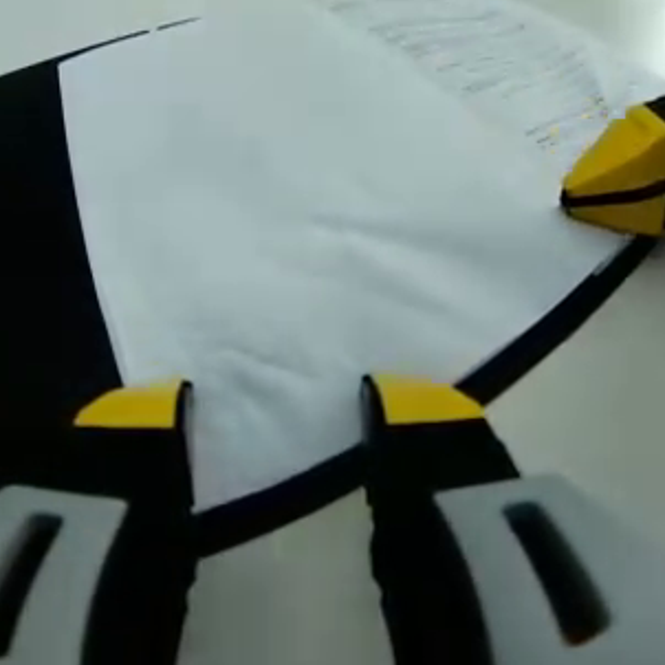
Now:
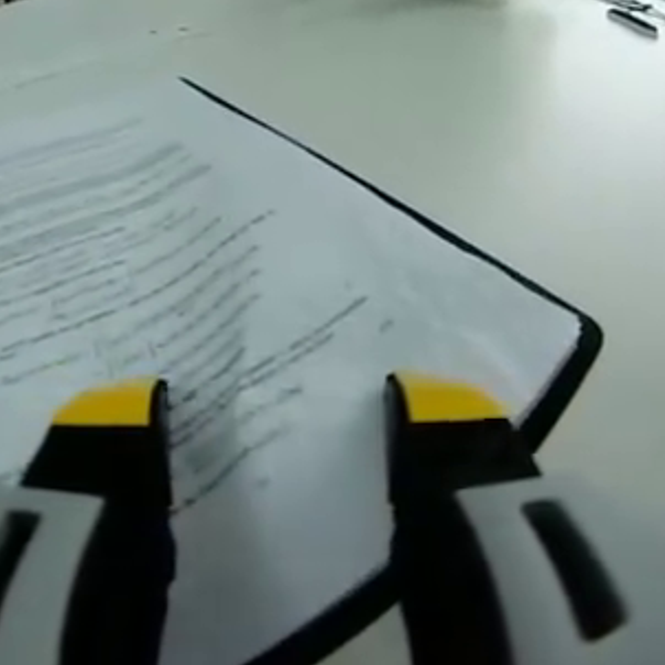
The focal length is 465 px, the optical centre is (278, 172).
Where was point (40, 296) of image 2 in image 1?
[484, 64]
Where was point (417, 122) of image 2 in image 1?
[614, 32]
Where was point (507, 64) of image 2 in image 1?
[651, 14]
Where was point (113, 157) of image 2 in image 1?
[461, 11]
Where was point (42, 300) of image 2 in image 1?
[487, 66]
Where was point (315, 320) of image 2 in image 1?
[623, 92]
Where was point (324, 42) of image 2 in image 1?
out of view
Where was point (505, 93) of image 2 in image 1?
[655, 30]
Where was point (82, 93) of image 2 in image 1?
out of view
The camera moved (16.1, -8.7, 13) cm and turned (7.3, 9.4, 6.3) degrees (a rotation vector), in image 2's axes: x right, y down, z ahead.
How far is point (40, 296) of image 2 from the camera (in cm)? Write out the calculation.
Match in image 1: (484, 64)
Lens distortion: too large to triangulate
Estimated depth ≈ 14.9 cm
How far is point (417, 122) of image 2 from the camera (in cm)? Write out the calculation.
Match in image 1: (614, 32)
Lens distortion: too large to triangulate
Estimated depth ≈ 28.0 cm
